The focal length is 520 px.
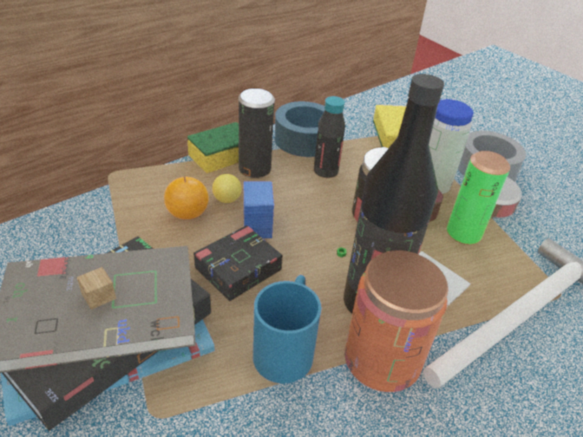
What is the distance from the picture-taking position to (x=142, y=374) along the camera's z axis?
0.551 m

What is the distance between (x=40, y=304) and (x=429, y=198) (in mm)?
409

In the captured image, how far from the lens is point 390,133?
90.2cm

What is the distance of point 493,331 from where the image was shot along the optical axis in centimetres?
59.5

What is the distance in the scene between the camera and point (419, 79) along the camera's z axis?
460mm

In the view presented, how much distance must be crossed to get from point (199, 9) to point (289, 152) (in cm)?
36.8

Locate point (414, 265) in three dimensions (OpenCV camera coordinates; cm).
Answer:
(12.3, 4.7, 51.1)

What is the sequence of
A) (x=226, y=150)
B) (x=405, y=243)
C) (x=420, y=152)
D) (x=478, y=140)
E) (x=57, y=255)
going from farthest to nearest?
(x=478, y=140)
(x=226, y=150)
(x=57, y=255)
(x=405, y=243)
(x=420, y=152)

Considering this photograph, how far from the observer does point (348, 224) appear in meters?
0.764

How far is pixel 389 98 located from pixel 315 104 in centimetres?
22.5

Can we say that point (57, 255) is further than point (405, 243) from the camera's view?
Yes

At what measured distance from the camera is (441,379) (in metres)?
0.547

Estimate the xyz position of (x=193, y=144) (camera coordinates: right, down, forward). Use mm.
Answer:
(-156, -119, 835)

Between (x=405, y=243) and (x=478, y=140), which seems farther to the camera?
(x=478, y=140)

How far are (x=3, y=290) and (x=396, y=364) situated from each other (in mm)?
411

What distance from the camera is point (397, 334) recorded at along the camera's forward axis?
484 mm

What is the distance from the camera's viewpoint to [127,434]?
507 millimetres
